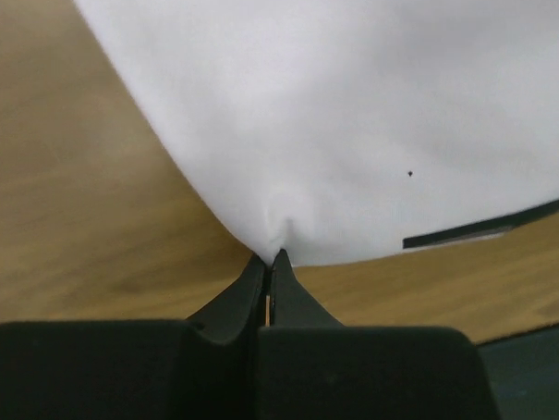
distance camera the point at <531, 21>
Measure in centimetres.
About 11.4cm.
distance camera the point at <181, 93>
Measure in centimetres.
About 11.3cm.
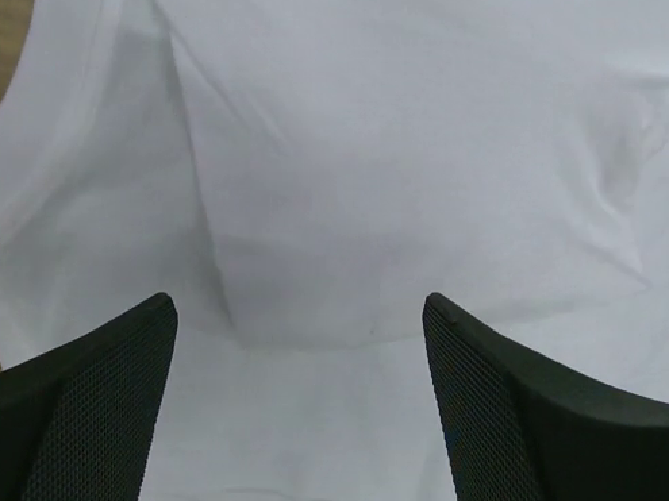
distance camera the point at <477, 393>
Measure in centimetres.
About 10.3cm.
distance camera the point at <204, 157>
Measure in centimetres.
About 19.1cm.
